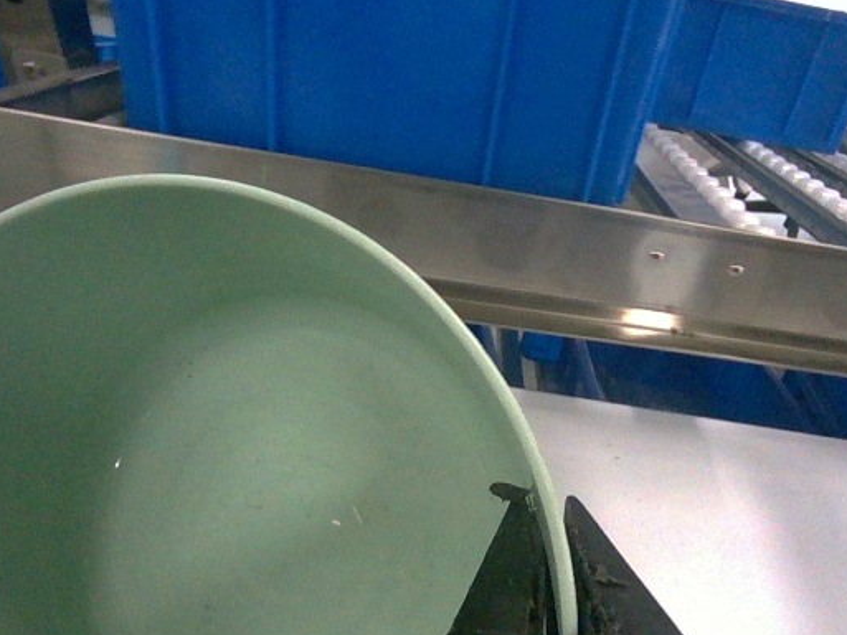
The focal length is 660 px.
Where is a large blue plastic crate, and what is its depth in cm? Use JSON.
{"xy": [502, 71], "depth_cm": 39.4}
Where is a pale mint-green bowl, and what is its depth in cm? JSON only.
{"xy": [228, 434], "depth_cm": 13.0}
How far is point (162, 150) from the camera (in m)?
0.412
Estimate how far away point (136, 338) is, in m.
0.121
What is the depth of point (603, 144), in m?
0.424
